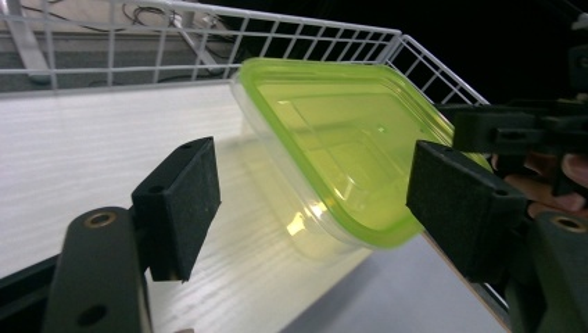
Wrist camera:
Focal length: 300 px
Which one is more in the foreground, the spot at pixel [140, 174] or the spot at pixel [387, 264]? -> the spot at pixel [140, 174]
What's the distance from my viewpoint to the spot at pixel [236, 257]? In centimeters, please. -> 35 centimeters
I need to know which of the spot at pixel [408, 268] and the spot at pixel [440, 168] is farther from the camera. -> the spot at pixel [408, 268]
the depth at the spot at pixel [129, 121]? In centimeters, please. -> 38 centimeters
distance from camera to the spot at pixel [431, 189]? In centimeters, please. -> 10 centimeters
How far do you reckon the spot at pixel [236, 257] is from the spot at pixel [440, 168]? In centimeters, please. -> 29 centimeters
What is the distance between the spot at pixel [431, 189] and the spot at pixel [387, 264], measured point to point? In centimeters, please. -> 38 centimeters
